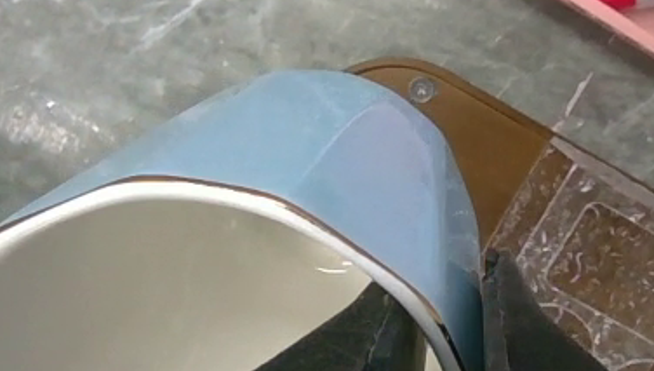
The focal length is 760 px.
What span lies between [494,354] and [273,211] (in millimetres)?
34

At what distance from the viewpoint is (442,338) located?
103mm

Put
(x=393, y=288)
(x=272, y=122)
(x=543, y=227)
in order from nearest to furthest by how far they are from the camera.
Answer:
(x=393, y=288), (x=272, y=122), (x=543, y=227)

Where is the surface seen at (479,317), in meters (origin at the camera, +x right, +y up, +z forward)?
(0.023, -0.020, 0.114)

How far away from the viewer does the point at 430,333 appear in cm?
10.3

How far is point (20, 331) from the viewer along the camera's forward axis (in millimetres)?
129

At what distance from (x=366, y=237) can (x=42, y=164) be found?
34.0cm

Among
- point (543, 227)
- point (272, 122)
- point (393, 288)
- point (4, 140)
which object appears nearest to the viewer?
point (393, 288)

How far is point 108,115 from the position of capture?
0.403 m

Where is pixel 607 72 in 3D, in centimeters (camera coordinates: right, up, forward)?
(13.9, 5.6, 35.7)

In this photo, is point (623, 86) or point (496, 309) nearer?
point (496, 309)

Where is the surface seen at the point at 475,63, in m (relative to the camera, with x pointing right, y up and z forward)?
(0.074, 0.060, 0.367)

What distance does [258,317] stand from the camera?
0.170 metres

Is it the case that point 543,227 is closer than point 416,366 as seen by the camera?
No

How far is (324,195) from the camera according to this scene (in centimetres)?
10.8

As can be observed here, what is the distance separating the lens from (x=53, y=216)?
0.110m

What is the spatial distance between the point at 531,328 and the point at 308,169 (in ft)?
0.131

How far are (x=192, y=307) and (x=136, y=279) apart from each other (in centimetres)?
1.6

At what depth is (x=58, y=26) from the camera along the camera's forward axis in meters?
0.399

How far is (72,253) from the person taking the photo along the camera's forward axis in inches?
5.17

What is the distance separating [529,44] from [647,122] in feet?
0.237

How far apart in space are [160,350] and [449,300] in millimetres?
71

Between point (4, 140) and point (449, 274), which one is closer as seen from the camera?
point (449, 274)
